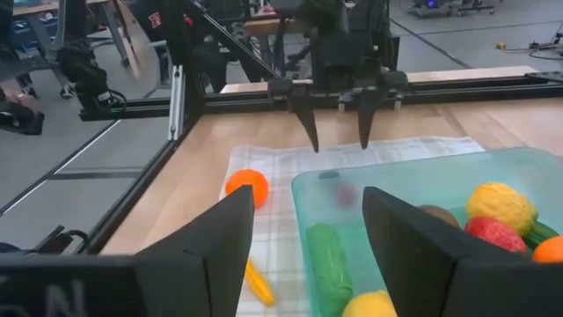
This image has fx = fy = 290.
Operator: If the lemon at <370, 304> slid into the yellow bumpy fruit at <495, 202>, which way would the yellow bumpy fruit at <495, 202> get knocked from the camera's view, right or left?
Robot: right
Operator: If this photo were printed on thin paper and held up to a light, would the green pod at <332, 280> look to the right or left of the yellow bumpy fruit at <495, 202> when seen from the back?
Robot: right
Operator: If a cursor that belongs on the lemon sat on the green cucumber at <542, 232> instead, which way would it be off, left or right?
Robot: right
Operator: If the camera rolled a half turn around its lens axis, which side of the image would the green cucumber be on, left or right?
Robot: left
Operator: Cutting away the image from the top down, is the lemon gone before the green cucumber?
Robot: no
